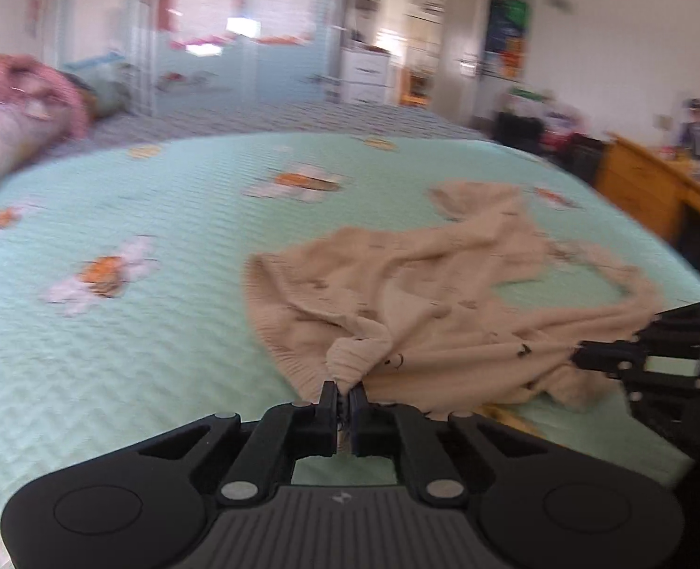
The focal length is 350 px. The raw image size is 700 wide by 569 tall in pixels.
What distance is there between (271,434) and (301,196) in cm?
45.1

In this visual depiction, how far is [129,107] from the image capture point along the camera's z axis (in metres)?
1.756

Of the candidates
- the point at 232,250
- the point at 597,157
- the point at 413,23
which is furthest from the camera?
the point at 413,23

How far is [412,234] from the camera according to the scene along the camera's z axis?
1.301 feet

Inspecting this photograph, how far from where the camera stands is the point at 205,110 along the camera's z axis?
1.264 metres

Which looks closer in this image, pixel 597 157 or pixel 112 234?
pixel 112 234

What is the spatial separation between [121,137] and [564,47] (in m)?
2.622

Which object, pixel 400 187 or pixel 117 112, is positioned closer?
pixel 400 187

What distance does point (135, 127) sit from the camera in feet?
3.277

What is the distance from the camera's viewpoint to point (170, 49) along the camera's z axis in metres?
1.641

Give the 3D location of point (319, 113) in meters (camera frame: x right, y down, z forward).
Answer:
(-0.113, -0.648, 1.208)

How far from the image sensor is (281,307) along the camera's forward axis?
251 millimetres

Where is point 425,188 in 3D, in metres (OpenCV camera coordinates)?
(0.132, -0.169, 0.588)

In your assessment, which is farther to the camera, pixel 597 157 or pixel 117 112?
pixel 117 112

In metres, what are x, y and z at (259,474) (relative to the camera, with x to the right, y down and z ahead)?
(-0.019, 0.040, 0.063)

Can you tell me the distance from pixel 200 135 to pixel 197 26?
61.48 inches

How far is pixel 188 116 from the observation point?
3.748 feet

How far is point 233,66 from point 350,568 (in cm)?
247.8

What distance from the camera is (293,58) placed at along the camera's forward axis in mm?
1988

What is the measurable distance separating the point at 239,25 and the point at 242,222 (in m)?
2.149

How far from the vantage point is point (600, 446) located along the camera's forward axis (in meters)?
0.192

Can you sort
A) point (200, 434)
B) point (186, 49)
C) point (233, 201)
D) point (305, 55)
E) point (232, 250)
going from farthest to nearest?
point (305, 55)
point (186, 49)
point (233, 201)
point (232, 250)
point (200, 434)

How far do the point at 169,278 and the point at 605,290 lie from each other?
1.753 feet
